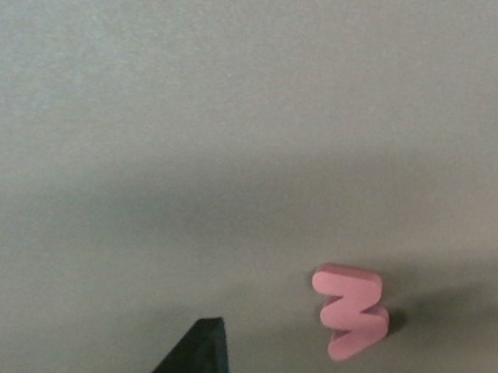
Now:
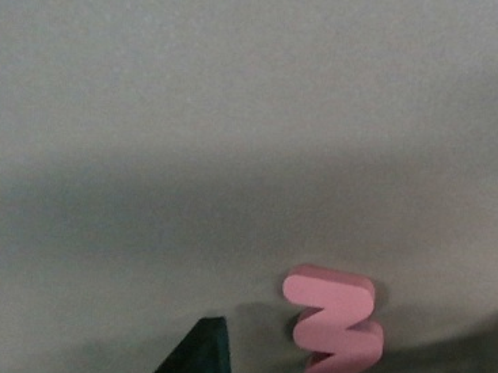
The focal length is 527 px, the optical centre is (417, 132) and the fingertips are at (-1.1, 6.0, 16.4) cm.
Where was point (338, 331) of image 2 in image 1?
[353, 314]
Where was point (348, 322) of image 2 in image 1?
[361, 307]
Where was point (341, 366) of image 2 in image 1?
[358, 340]
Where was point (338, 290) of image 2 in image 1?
[353, 282]
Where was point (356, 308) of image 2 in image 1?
[367, 297]
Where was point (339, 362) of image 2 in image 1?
[356, 337]
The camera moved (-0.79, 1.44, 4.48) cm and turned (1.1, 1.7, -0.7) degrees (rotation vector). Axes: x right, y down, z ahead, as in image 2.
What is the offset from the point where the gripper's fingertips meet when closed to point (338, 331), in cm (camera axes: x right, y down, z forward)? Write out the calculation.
In image 1: (353, 314)
Lens distortion: small
Without the rotation = (353, 314) rotated by (-1.1, -1.7, 0.7) degrees = (334, 325)
Disparity in y = 325 − 331 = -6 px, too small to triangulate
Depth by eye ≈ 14.7 cm
Right of the camera = (x − centre x) × depth ÷ focal length = (338 − 417) × 14.7 ÷ 527 = -2.2 cm
Down from the camera = (y − centre y) × depth ÷ focal length = (331 − 132) × 14.7 ÷ 527 = 5.6 cm
Offset = (right, down, depth) − fingertips = (-2.2, 5.6, 14.7) − (-1.1, 6.0, 16.4) = (-1.1, -0.4, -1.7) cm
Between the fingers? yes
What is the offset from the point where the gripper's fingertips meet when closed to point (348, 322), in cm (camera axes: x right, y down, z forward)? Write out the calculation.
In image 1: (361, 307)
Lens distortion: small
Without the rotation = (361, 307) rotated by (-1.1, -1.7, 0.7) degrees = (342, 318)
Disparity in x = 342 − 348 = -6 px, too small to triangulate
Depth by eye ≈ 14.6 cm
Right of the camera = (x − centre x) × depth ÷ focal length = (348 − 417) × 14.6 ÷ 527 = -1.9 cm
Down from the camera = (y − centre y) × depth ÷ focal length = (322 − 132) × 14.6 ÷ 527 = 5.3 cm
Offset = (right, down, depth) − fingertips = (-1.9, 5.3, 14.6) − (-1.1, 6.0, 16.4) = (-0.8, -0.7, -1.8) cm
Between the fingers? yes
